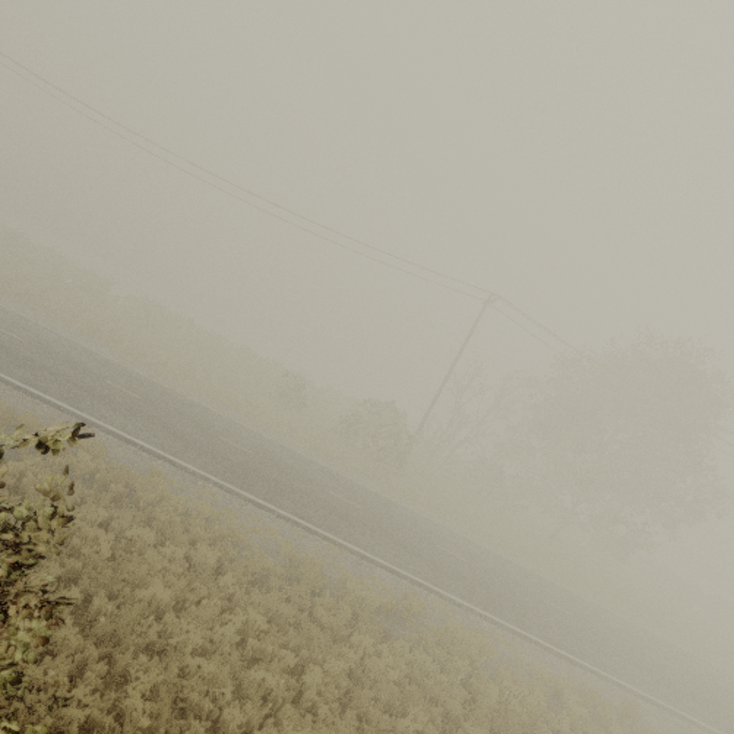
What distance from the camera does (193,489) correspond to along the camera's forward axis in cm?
1387

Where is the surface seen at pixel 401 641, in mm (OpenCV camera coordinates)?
(829, 6798, 11156)

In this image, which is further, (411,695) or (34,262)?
(34,262)

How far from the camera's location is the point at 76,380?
54.3 feet

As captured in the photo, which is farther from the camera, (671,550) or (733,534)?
(733,534)

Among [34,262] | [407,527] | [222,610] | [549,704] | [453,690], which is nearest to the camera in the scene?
[222,610]

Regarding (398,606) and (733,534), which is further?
(733,534)

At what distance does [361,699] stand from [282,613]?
2698 millimetres

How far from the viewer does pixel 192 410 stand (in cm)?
1998

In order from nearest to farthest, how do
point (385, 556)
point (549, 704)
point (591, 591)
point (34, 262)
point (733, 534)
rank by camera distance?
point (549, 704)
point (385, 556)
point (591, 591)
point (34, 262)
point (733, 534)

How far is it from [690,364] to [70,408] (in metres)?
28.6

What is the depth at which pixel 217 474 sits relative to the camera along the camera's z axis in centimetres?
1526

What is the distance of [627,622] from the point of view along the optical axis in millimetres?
22813

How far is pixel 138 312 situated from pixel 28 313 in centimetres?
1236

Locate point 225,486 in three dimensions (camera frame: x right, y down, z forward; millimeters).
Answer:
(-4665, 3968, 14857)

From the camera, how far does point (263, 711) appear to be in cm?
757

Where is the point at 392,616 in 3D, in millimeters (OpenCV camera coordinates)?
(696, 7044, 12738)

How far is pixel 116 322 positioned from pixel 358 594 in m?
24.5

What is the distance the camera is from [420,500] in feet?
82.6

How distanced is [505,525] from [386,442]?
9.99 meters

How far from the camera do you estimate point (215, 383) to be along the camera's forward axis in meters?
26.8

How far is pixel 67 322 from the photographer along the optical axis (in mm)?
24469
